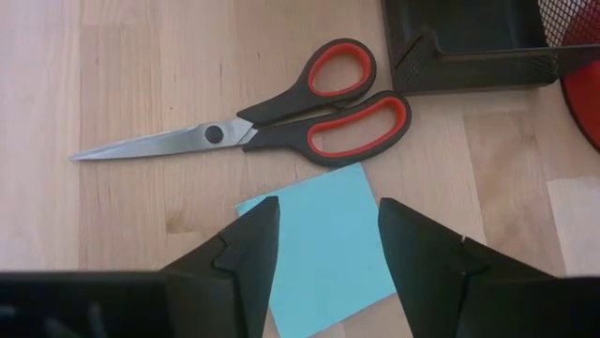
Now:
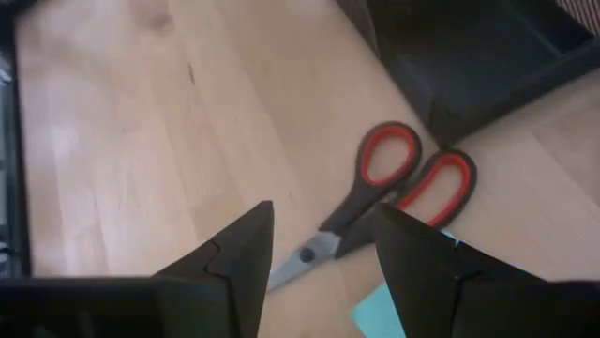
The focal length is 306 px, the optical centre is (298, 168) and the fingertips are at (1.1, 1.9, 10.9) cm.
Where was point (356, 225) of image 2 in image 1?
[277, 127]
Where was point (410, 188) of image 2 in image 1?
[346, 112]
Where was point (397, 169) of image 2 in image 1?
[341, 89]
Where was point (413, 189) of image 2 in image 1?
[349, 115]
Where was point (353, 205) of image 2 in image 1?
[283, 106]
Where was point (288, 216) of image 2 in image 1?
[208, 87]
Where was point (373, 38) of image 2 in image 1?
out of view
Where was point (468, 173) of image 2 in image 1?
[402, 123]
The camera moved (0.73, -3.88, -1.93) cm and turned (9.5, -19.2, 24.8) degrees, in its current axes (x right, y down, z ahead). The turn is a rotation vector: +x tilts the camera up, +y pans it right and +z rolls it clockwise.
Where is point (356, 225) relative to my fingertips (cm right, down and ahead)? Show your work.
Same point in image 1: (277, 127)
Lens distortion: small
With the camera's turn undone = (277, 127) rotated by (-9.5, 19.2, -24.8) degrees = (373, 167)
Shift in y = 167 - 225 = -58 px
Pixels from centre = 167 - 168 = -1 px
Depth = (focal length * move down - pixels from centre * move ahead) / shift = (306 * (-3.88) - (-1) * (-1.93)) / (-58) = (-1187.28 - 1.93) / (-58) = -1189.21 / (-58) = 20.5 cm
Right of the camera = (x - centre x) * depth / focal length = (356 - 298) * 20.5 / 306 = 3.9 cm
Down from the camera = (y - centre y) * depth / focal length = (225 - 168) * 20.5 / 306 = 3.8 cm
From the fingertips = (right, down, depth) - fingertips = (3.9, 3.8, 20.5) - (1.1, 1.9, 10.9) = (2.8, 1.9, 9.6) cm
Between the fingers? no
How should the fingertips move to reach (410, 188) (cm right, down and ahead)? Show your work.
Same point in image 1: (346, 112)
Lens distortion: small
With the camera's turn undone = (346, 112) rotated by (-9.5, 19.2, -24.8) degrees = (435, 120)
Shift in y = 120 - 188 = -68 px
Pixels from centre = 120 - 168 = -48 px
Depth = (focal length * move down - pixels from centre * move ahead) / shift = (306 * (-3.88) - (-48) * (-1.93)) / (-68) = (-1187.28 - 92.64) / (-68) = -1279.92 / (-68) = 18.8 cm
Right of the camera = (x - centre x) * depth / focal length = (410 - 298) * 18.8 / 306 = 6.9 cm
Down from the camera = (y - centre y) * depth / focal length = (188 - 168) * 18.8 / 306 = 1.2 cm
From the fingertips = (right, down, depth) - fingertips = (6.9, 1.2, 18.8) - (1.1, 1.9, 10.9) = (5.8, -0.7, 7.9) cm
Between the fingers? no
